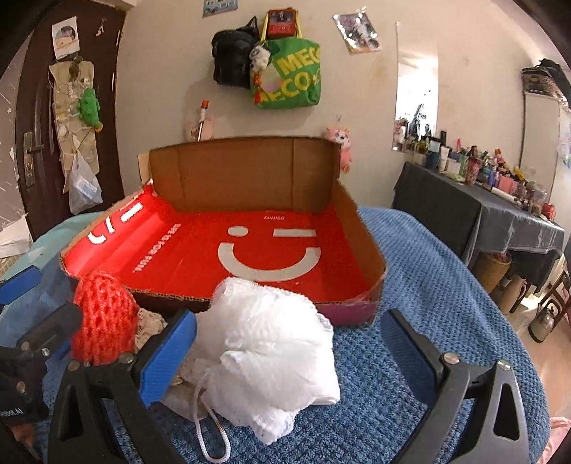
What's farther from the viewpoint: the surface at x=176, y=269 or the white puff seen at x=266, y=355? surface at x=176, y=269
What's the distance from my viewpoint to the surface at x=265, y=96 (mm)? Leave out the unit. 886
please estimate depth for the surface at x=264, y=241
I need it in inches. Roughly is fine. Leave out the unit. 12
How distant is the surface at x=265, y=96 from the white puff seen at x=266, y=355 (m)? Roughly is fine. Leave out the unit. 1.05
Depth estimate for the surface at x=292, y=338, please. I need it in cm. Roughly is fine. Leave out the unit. 10
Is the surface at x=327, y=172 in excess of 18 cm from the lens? yes
